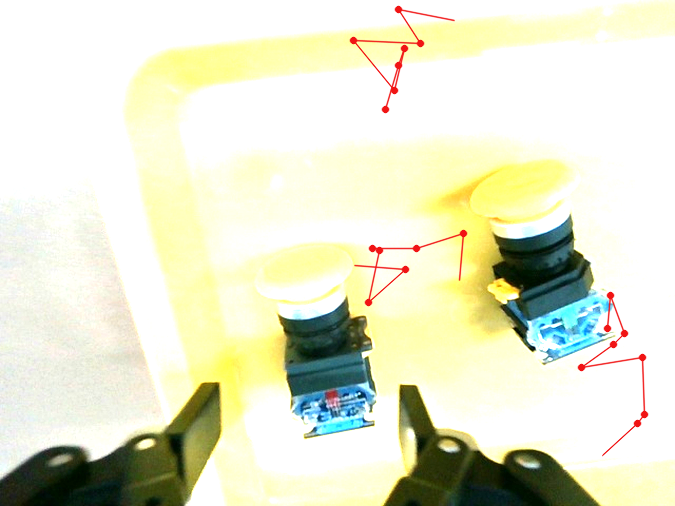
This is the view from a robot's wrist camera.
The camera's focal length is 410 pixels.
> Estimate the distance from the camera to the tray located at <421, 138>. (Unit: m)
0.168 metres
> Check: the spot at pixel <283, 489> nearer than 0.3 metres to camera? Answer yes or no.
yes
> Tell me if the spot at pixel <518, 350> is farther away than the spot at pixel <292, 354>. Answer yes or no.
yes
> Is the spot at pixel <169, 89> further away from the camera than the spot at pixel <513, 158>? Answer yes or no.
no
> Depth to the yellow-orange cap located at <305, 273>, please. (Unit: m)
0.159 metres
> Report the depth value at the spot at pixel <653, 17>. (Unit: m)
0.145 metres
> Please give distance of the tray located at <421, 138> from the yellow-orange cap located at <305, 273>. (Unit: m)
0.073 metres
